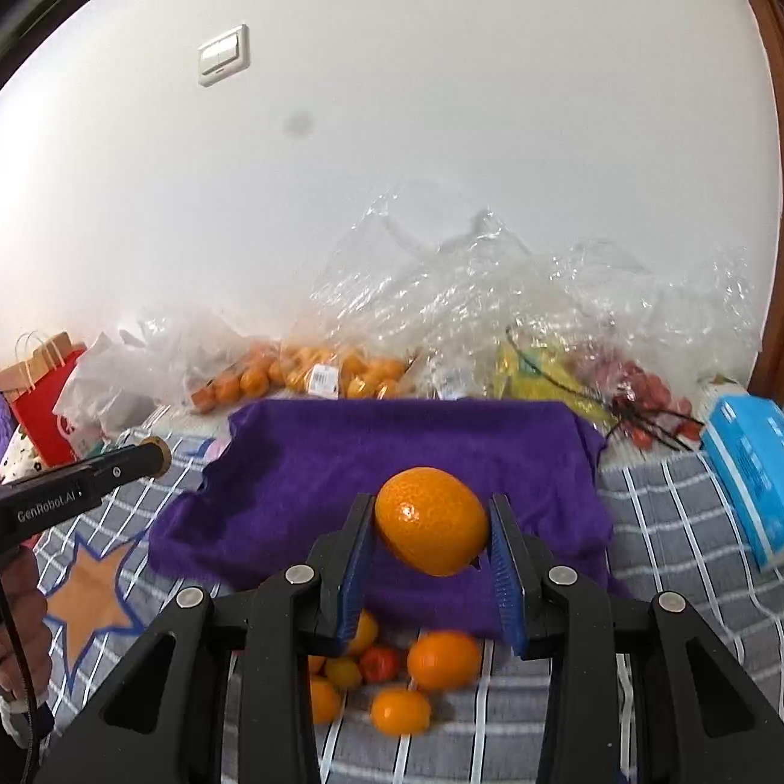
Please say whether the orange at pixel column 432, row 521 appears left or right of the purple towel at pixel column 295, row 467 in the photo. right
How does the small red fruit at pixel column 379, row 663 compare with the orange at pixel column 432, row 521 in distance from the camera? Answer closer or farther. farther
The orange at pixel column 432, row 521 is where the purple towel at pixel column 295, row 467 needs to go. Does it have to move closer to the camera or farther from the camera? closer
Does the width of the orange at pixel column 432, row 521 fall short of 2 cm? no
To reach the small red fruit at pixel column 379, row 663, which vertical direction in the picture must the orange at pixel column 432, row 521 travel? down
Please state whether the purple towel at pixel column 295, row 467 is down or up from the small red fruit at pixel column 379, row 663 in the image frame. up
